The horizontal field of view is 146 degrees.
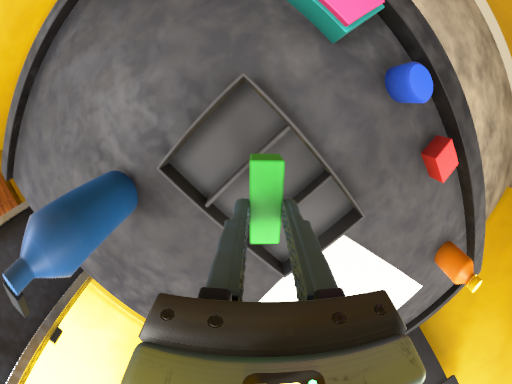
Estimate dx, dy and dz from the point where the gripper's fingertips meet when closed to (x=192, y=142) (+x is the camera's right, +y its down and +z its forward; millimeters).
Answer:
(-82, -71, 55)

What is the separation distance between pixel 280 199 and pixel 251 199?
2.3 cm

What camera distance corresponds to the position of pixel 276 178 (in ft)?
0.491

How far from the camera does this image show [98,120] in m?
0.212

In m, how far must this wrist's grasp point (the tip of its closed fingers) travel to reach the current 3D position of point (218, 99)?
0.114

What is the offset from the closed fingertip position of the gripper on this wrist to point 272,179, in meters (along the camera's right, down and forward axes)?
(0.004, -0.023, -0.017)

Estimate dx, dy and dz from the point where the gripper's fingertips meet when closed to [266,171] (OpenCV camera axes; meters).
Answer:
(0.000, -0.028, -0.020)

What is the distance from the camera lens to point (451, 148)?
191 millimetres

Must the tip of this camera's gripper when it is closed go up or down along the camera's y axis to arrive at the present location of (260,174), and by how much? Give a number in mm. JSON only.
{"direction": "up", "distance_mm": 26}

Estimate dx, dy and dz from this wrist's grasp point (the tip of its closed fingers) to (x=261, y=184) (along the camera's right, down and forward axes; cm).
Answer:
(-0.4, -1.9, -1.6)

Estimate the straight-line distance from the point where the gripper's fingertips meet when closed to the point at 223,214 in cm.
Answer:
10.1

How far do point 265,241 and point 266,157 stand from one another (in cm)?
7.1

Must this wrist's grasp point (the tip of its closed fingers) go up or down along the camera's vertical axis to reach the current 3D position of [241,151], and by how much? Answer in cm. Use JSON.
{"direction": "up", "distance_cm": 6.0}

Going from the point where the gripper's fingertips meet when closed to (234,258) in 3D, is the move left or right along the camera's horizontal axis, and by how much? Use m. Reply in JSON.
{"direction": "left", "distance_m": 0.018}

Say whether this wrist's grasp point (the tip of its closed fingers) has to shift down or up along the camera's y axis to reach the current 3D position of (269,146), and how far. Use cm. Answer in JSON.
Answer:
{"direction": "up", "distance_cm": 6.0}

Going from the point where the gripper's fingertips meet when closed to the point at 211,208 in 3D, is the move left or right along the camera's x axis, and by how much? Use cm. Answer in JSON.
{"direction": "left", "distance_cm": 6.2}

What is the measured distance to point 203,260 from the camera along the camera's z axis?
0.293 m

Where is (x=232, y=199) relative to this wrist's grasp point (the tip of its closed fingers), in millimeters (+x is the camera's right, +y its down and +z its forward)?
(-37, -4, 82)

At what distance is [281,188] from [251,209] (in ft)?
0.095

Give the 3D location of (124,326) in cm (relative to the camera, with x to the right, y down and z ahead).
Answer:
(-117.6, 120.3, 124.5)
